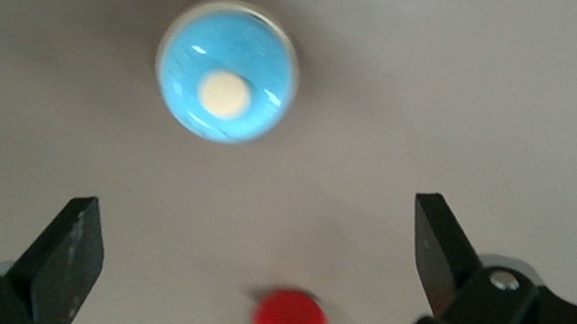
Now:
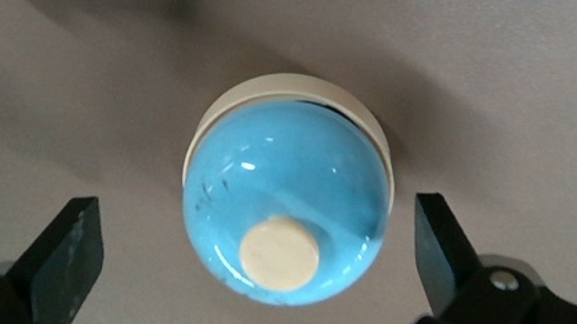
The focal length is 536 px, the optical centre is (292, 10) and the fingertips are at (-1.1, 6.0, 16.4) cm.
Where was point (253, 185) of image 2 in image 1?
[207, 55]
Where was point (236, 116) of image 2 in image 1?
[194, 19]
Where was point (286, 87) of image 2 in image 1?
[227, 4]
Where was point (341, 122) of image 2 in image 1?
[263, 25]
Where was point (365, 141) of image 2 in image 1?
[278, 37]
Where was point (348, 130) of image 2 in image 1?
[268, 30]
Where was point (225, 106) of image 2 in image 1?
[186, 18]
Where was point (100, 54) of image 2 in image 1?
out of view
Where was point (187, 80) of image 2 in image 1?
[159, 4]
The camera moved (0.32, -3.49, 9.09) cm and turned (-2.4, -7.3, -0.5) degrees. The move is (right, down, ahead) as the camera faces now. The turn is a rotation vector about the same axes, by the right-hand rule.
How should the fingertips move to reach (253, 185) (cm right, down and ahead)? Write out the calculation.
Match in image 1: (207, 55)
Lens distortion: small
Without the rotation = (207, 55) rotated by (2.4, 7.3, 0.5) degrees = (276, 32)
Shift in y = 32 - 185 = -153 px
Pixels from centre = 32 - 10 = 22 px
Depth = (focal length × move down - pixels from centre × move ahead) / shift = (536 × (-3.49) - 22 × 9.09) / (-153) = (-1870.64 - 199.98) / (-153) = -2070.62 / (-153) = 13.5 cm
Right of the camera = (x - centre x) × depth / focal length = (253 - 292) × 13.5 / 536 = -1.0 cm
Down from the camera = (y - centre y) × depth / focal length = (185 - 10) × 13.5 / 536 = 4.4 cm
Offset = (right, down, depth) - fingertips = (-1.0, 4.4, 13.5) - (-1.1, 6.0, 16.4) = (0.1, -1.6, -2.9) cm
Would the fingertips close on that exact spot? no
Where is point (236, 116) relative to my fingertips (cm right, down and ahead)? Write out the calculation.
Match in image 1: (194, 19)
Lens distortion: small
Without the rotation = (194, 19) rotated by (2.4, 7.3, 0.5) degrees = (263, -4)
Shift in y = -4 - 116 = -120 px
Pixels from centre = -4 - 10 = -14 px
Depth = (focal length × move down - pixels from centre × move ahead) / shift = (536 × (-3.49) - (-14) × 9.09) / (-120) = (-1870.64 - (-127.26)) / (-120) = -1743.38 / (-120) = 14.5 cm
Right of the camera = (x - centre x) × depth / focal length = (236 - 292) × 14.5 / 536 = -1.5 cm
Down from the camera = (y - centre y) × depth / focal length = (116 - 10) × 14.5 / 536 = 2.9 cm
Offset = (right, down, depth) - fingertips = (-1.5, 2.9, 14.5) - (-1.1, 6.0, 16.4) = (-0.4, -3.1, -1.9) cm
Would the fingertips close on that exact spot? no
